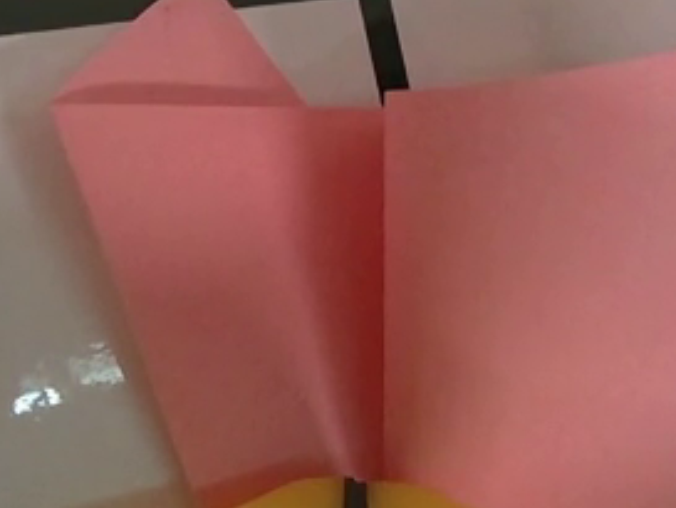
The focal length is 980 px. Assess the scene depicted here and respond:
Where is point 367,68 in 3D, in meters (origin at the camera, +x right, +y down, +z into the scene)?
(0.003, -0.020, 0.104)

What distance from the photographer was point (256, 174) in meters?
0.09

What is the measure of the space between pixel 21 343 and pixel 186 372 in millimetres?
15

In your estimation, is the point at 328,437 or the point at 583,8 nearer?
the point at 328,437

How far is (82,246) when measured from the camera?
90 millimetres

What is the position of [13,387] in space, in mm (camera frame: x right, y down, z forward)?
(-28, 12, 86)

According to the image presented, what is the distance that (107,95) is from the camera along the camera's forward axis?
0.295ft

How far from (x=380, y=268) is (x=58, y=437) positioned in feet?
0.11

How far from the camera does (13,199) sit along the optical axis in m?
0.09

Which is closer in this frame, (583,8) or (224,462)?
(224,462)

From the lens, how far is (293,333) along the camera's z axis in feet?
0.31

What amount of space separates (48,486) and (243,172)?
0.03m

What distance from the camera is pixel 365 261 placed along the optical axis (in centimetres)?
9.8

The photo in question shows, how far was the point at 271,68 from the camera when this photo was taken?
97 millimetres

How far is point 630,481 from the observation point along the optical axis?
0.310 ft

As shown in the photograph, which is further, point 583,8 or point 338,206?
point 583,8

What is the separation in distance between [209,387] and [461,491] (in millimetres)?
27

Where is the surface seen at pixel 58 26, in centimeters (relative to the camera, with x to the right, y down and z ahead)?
(-2.6, -2.1, 8.9)

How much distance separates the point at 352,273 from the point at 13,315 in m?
0.03

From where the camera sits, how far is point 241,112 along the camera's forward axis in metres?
0.09
